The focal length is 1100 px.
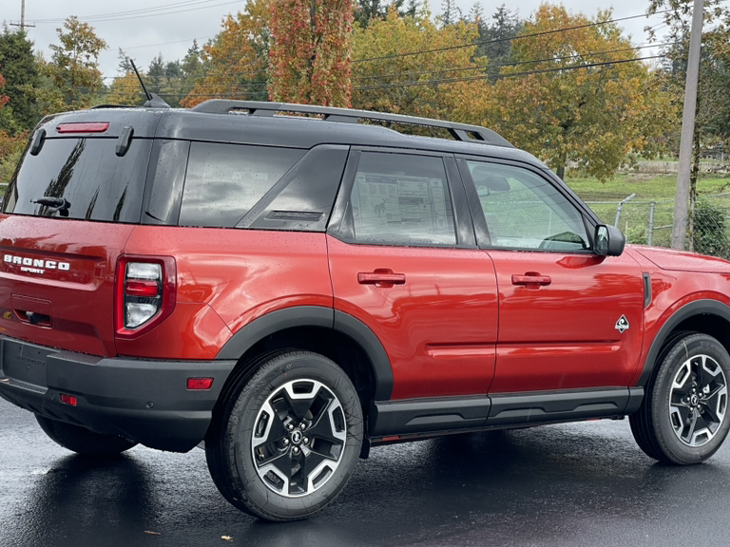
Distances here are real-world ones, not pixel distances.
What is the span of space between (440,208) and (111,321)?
1.93 metres

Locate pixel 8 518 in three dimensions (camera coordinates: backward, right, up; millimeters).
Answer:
(-5311, -1746, -1197)

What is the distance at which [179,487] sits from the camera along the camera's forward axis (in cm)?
600

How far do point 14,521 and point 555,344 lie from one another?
3037 mm

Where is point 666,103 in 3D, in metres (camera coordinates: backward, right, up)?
(-24.04, 6.55, 3.70)

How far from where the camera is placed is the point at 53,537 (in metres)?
5.02

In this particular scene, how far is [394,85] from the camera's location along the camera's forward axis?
6022 centimetres

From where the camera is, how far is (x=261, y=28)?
220ft

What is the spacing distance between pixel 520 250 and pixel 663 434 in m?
1.64

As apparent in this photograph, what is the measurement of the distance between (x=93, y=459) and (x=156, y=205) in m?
2.19

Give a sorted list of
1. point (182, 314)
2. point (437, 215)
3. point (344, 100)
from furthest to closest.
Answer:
1. point (344, 100)
2. point (437, 215)
3. point (182, 314)

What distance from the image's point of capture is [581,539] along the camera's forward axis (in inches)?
210

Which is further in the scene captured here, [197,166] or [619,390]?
[619,390]

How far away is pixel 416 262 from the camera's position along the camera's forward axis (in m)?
5.66

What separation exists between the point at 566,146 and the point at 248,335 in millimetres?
55263

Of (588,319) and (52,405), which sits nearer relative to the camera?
(52,405)

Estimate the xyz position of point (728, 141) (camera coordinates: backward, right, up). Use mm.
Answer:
(-22324, 7325, 2652)

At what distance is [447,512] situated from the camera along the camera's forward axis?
5.72 metres

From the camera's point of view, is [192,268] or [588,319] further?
[588,319]

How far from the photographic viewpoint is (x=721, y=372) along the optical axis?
7.09 meters

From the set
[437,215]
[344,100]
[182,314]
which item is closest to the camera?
[182,314]

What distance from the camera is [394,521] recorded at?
5517 millimetres

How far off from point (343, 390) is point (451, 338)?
68 centimetres
